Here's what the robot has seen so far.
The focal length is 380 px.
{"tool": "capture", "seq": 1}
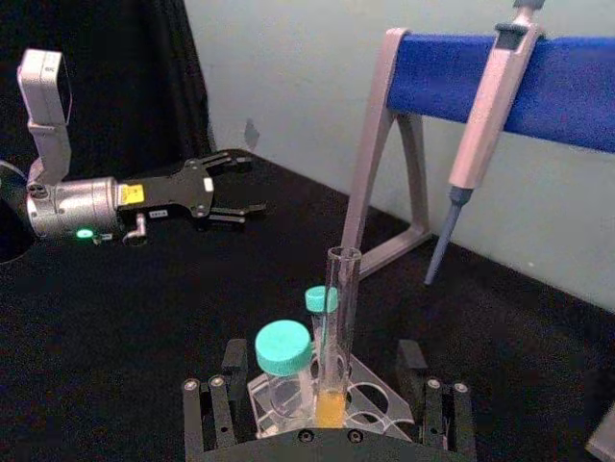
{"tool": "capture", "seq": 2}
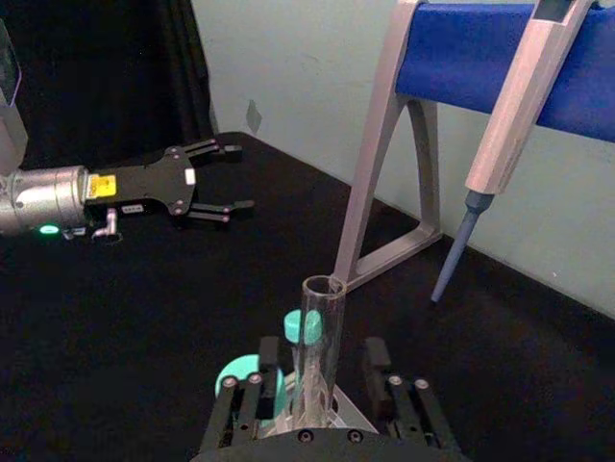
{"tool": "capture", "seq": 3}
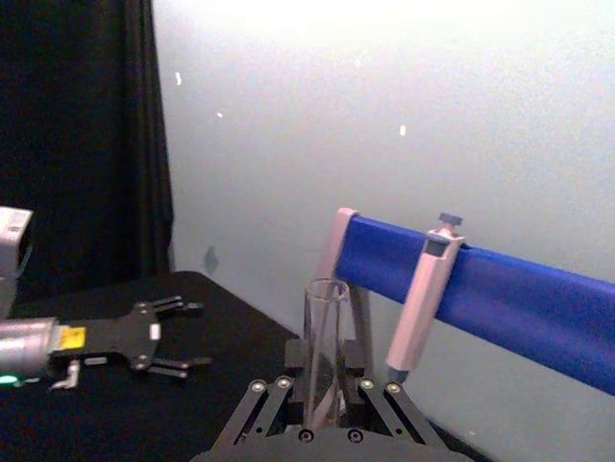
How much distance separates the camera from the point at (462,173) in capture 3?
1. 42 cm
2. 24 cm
1.
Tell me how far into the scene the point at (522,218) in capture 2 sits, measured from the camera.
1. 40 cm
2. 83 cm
1.
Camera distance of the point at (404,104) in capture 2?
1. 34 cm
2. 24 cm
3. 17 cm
1.
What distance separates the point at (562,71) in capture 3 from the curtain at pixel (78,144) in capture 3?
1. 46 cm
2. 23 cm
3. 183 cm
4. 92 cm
4.
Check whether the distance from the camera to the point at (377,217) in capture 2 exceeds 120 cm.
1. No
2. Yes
1.
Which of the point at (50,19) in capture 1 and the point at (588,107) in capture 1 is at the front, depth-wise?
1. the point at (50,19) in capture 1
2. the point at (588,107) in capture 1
2.
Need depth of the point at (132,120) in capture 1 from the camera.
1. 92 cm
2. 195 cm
1.
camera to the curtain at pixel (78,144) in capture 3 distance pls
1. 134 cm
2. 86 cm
2.
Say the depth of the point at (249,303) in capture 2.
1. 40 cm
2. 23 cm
1.
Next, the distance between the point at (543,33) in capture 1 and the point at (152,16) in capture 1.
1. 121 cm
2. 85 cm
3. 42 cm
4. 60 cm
2.
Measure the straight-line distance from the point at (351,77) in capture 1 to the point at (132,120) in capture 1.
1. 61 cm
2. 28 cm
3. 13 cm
1.
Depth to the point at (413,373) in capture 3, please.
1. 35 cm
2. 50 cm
2.
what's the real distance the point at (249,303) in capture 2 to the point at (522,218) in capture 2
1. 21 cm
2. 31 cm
2.
